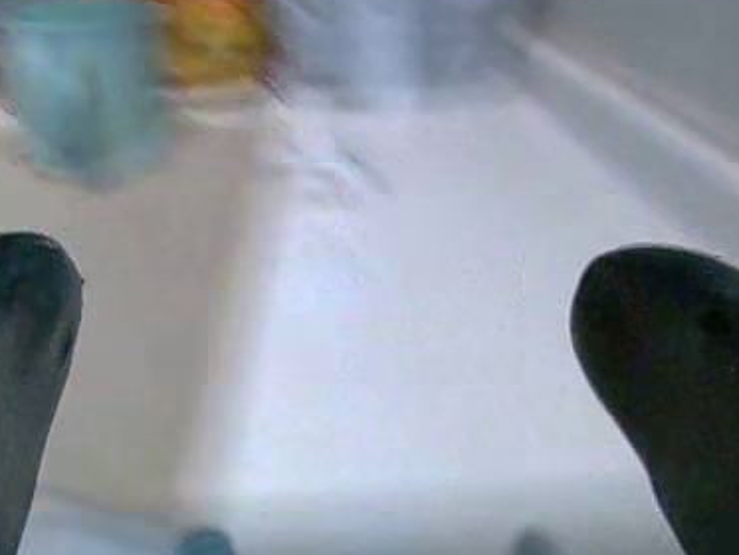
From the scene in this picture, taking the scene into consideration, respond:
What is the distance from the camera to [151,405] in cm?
22.9

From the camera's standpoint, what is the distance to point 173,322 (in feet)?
0.886

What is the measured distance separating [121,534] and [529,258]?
0.608ft

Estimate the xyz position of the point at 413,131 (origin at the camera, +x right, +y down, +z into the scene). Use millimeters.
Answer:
(24, -83, 458)

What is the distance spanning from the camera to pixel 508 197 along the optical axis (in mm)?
376

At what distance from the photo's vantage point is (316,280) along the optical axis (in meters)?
0.303

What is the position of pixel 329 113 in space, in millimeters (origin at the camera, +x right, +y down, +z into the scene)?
(-24, -99, 485)

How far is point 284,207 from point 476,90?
0.209m

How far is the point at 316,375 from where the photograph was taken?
24.8 centimetres

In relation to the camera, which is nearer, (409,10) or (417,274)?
(417,274)

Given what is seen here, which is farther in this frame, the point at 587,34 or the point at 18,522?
the point at 587,34

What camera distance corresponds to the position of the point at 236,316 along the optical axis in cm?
27.7

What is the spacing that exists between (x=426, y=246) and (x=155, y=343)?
0.398ft

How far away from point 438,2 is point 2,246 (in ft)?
1.454

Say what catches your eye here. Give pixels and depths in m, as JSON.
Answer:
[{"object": "mug", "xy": [84, 80], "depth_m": 0.373}]

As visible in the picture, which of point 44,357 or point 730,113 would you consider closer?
point 44,357

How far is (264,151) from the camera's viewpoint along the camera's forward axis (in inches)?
16.61

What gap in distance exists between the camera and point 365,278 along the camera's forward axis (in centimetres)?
30.4
